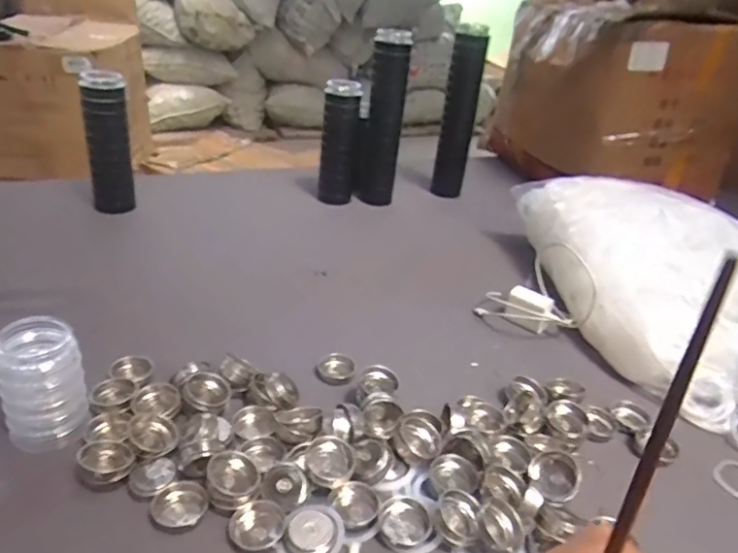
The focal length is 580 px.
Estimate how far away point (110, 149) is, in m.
0.945
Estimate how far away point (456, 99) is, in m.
1.153
